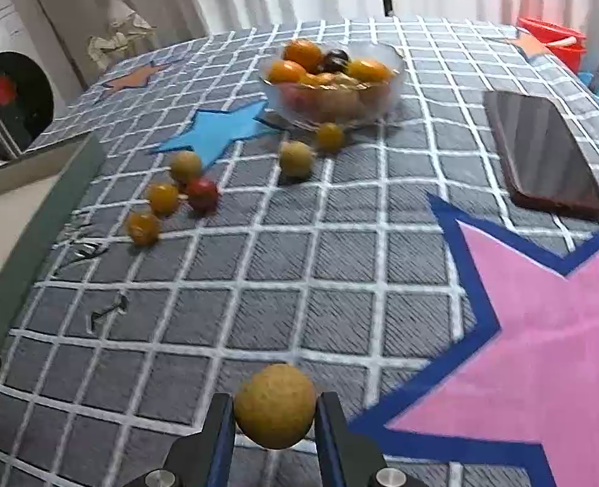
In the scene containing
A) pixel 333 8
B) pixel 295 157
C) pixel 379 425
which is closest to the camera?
pixel 379 425

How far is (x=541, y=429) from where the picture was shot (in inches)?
5.15

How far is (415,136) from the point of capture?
0.290 metres

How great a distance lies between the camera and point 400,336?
0.176 meters

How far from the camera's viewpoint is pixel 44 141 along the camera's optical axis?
471 mm

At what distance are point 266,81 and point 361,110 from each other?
0.281ft

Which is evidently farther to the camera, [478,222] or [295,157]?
[295,157]

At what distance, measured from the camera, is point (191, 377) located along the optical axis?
0.177m

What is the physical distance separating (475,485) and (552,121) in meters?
0.298

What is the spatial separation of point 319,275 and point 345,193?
7.0 cm

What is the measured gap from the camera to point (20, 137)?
1285 millimetres

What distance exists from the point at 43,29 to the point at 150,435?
2.226 metres

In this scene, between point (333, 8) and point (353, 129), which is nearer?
point (353, 129)

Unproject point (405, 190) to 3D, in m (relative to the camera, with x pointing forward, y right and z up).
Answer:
(0.244, 0.068, 0.036)

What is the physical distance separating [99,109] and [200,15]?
4.119 ft

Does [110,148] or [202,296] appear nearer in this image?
[202,296]

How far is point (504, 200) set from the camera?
229 millimetres

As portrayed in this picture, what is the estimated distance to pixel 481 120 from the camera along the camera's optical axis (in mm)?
300

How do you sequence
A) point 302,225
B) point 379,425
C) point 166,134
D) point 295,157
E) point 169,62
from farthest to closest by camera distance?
point 169,62, point 166,134, point 295,157, point 302,225, point 379,425

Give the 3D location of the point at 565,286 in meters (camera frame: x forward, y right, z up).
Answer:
(0.176, 0.146, -0.017)

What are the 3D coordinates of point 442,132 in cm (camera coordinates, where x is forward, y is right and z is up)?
(29.0, 11.4, 9.2)

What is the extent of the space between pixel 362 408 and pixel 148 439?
0.101 m

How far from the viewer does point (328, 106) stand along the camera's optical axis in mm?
281
